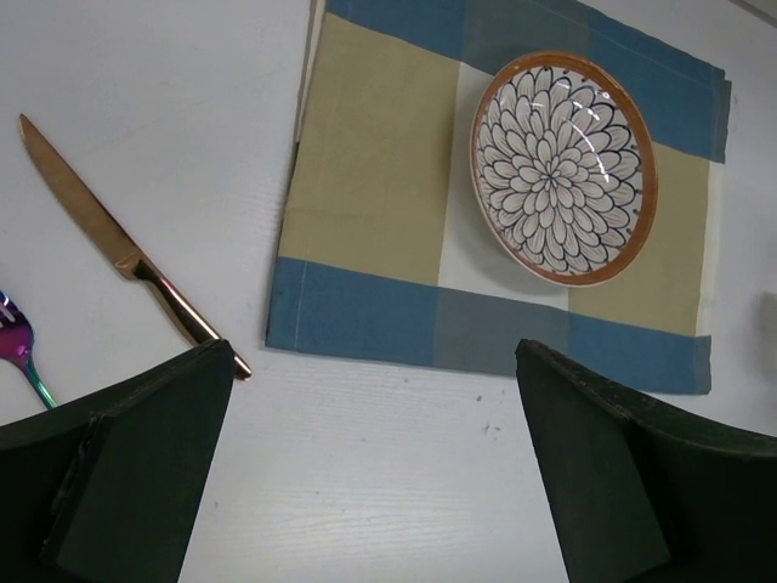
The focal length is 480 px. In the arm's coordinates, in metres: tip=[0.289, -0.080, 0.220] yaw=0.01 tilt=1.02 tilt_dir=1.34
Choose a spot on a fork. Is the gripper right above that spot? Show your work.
Fork: pixel (17, 337)
Where the gripper would land: (278, 344)
Error right in the picture: about -0.156 m
Error up in the picture: about 0.006 m
Picture right, in the arm's axes = (cos(yaw), sin(yaw)) = (cos(0.01), sin(0.01)) = (1.000, 0.010)
Picture up, in the arm's axes = (-sin(yaw), cos(yaw)) = (-0.010, 1.000)
Move = error right * picture right + error up * picture up = -0.156 * (1.000, 0.010) + 0.006 * (-0.010, 1.000) = (-0.156, 0.004) m
Target = tip + move = (0.289, -0.080) + (-0.156, 0.004) = (0.133, -0.076) m
Length of the move = sqrt((-0.156)^2 + 0.004^2) = 0.156 m
Lined up (within 0.02 m)? 0.156 >= 0.02, so no
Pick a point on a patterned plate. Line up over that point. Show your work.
Patterned plate: pixel (562, 160)
Where the gripper would land: (278, 344)
Error right in the picture: about 0.254 m
Error up in the picture: about 0.167 m
Picture right, in the arm's axes = (cos(yaw), sin(yaw)) = (cos(0.01), sin(0.01)) = (1.000, 0.010)
Picture up, in the arm's axes = (-sin(yaw), cos(yaw)) = (-0.010, 1.000)
Move = error right * picture right + error up * picture up = 0.254 * (1.000, 0.010) + 0.167 * (-0.010, 1.000) = (0.252, 0.170) m
Target = tip + move = (0.289, -0.080) + (0.252, 0.170) = (0.541, 0.090) m
Length of the move = sqrt(0.252^2 + 0.170^2) = 0.304 m
Lined up to begin with (within 0.02 m)? 0.304 >= 0.02, so no
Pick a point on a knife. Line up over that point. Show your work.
Knife: pixel (79, 201)
Where the gripper would land: (278, 344)
Error right in the picture: about -0.127 m
Error up in the picture: about 0.091 m
Picture right, in the arm's axes = (cos(yaw), sin(yaw)) = (cos(0.01), sin(0.01)) = (1.000, 0.010)
Picture up, in the arm's axes = (-sin(yaw), cos(yaw)) = (-0.010, 1.000)
Move = error right * picture right + error up * picture up = -0.127 * (1.000, 0.010) + 0.091 * (-0.010, 1.000) = (-0.128, 0.090) m
Target = tip + move = (0.289, -0.080) + (-0.128, 0.090) = (0.161, 0.010) m
Length of the move = sqrt((-0.128)^2 + 0.090^2) = 0.156 m
Lined up to begin with (within 0.02 m)? 0.156 >= 0.02, so no
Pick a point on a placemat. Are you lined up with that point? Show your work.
Placemat: pixel (395, 273)
Where the gripper would land: (278, 344)
Error right in the picture: about 0.090 m
Error up in the picture: about 0.055 m
Picture right, in the arm's axes = (cos(yaw), sin(yaw)) = (cos(0.01), sin(0.01)) = (1.000, 0.010)
Picture up, in the arm's axes = (-sin(yaw), cos(yaw)) = (-0.010, 1.000)
Move = error right * picture right + error up * picture up = 0.090 * (1.000, 0.010) + 0.055 * (-0.010, 1.000) = (0.089, 0.056) m
Target = tip + move = (0.289, -0.080) + (0.089, 0.056) = (0.378, -0.024) m
Length of the move = sqrt(0.089^2 + 0.056^2) = 0.105 m
Lined up (within 0.02 m)? 0.105 >= 0.02, so no
